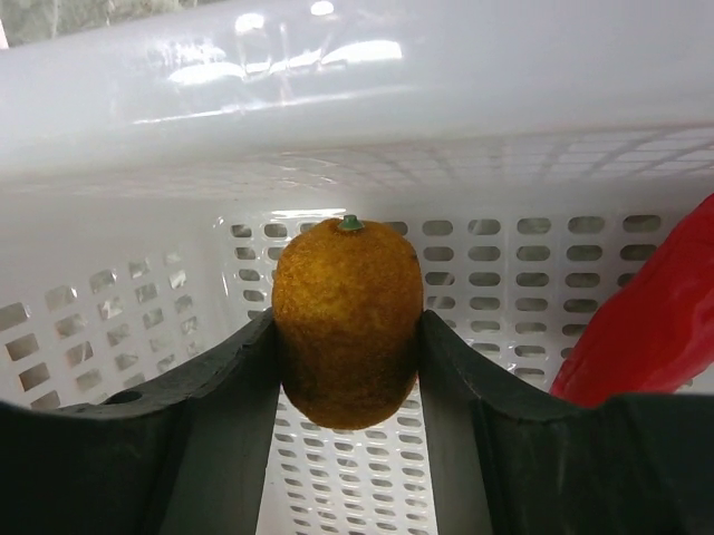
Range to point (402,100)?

4.7 cm.

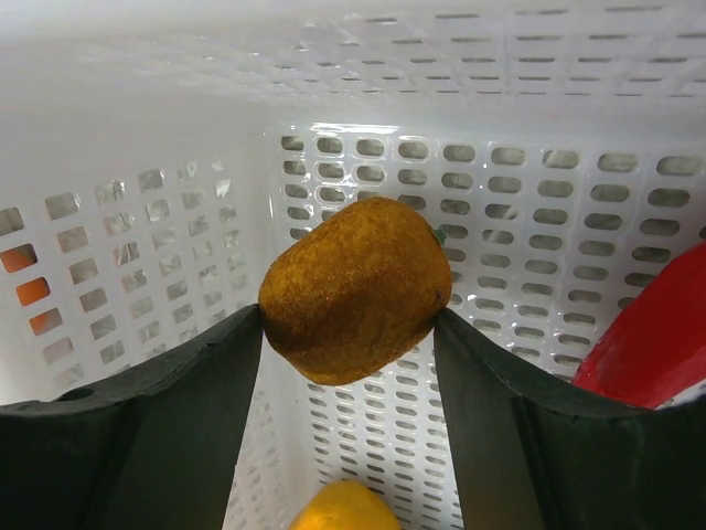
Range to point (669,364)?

12.2 cm.

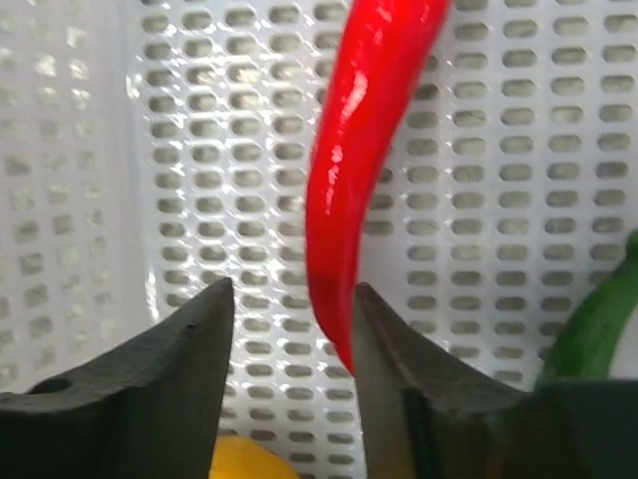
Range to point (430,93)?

17.9 cm.

